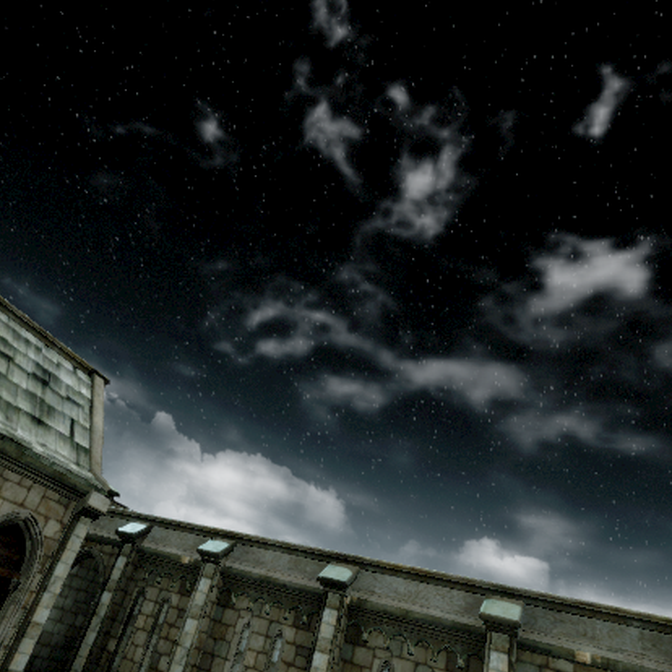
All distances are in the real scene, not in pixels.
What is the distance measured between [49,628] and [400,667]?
461 inches

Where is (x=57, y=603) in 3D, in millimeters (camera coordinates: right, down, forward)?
(-9148, 8781, 16013)

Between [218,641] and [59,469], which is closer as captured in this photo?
[59,469]

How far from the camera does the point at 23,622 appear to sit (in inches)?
405

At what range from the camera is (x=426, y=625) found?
448 inches

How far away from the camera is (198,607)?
13.2 metres

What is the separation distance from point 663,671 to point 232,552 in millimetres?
9790

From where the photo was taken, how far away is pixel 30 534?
34.8 feet

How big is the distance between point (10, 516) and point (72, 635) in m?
9.22

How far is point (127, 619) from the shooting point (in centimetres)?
1409

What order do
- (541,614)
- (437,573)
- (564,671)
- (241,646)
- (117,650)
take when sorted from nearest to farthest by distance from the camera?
(564,671) < (541,614) < (437,573) < (241,646) < (117,650)

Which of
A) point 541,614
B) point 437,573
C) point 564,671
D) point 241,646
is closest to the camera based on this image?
point 564,671

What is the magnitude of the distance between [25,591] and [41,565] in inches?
22.3

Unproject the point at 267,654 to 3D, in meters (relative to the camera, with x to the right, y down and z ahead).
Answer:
(-1.73, 7.80, 12.31)

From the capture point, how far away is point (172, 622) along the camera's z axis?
44.6ft

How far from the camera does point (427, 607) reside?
11639 millimetres

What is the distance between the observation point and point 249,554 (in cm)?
1393

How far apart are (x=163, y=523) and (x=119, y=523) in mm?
1862

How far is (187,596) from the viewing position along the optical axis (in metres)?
13.9

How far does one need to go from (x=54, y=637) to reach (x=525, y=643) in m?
14.4

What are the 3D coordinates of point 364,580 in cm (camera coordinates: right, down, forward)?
(62, 596, 1252)

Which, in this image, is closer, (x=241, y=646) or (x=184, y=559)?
(x=241, y=646)
